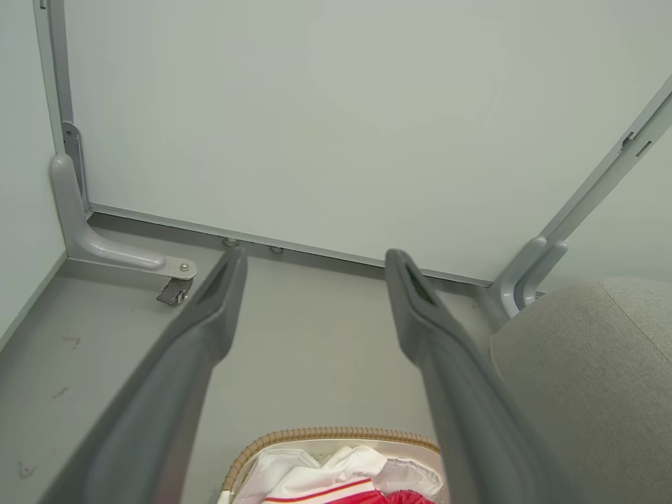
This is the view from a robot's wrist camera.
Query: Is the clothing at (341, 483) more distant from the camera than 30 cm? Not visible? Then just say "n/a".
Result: Yes
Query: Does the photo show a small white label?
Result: No
